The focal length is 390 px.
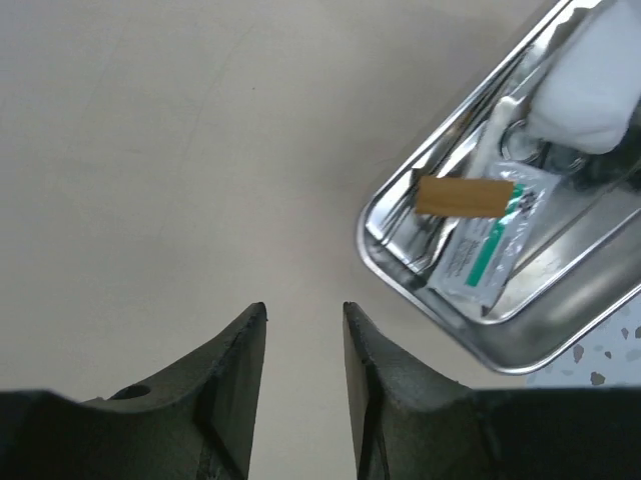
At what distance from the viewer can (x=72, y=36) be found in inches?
11.48

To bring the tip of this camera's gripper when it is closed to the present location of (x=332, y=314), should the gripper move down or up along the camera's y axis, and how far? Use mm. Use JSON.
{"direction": "down", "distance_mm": 40}

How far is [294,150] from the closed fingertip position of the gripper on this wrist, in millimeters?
205

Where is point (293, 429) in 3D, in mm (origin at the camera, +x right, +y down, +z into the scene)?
(-31, 177, 369)

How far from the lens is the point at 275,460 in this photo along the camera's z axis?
0.37 metres

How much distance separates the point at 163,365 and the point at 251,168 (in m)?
0.19

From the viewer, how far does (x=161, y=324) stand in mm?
337

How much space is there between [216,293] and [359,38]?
24.4 centimetres

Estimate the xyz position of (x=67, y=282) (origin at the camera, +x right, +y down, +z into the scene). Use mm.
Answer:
(-216, 33, 321)

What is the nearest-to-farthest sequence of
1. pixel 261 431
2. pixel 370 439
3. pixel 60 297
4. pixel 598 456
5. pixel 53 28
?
pixel 598 456, pixel 370 439, pixel 53 28, pixel 60 297, pixel 261 431

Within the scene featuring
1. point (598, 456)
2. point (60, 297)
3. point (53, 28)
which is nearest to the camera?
point (598, 456)

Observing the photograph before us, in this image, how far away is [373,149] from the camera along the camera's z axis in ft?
1.09

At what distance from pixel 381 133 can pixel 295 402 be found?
256 mm

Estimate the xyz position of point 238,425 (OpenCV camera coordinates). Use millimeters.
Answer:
(-21, 44, 93)

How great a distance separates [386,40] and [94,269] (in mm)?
307

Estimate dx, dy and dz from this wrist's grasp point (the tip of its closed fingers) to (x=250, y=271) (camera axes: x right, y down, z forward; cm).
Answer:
(-5.8, 0.0, 19.0)

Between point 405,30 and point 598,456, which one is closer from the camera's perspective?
point 598,456

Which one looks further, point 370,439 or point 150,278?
point 150,278

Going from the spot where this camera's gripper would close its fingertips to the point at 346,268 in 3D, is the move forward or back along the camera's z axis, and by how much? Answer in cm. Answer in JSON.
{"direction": "forward", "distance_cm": 20.0}

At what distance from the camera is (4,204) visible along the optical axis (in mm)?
306

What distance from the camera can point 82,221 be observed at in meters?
0.32

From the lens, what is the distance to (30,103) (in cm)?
29.6

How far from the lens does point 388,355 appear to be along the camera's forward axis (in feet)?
0.31

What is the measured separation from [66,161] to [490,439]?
1.184 ft

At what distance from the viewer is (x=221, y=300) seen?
0.34 metres

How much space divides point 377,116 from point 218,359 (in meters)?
0.28

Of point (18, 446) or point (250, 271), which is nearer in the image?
point (18, 446)
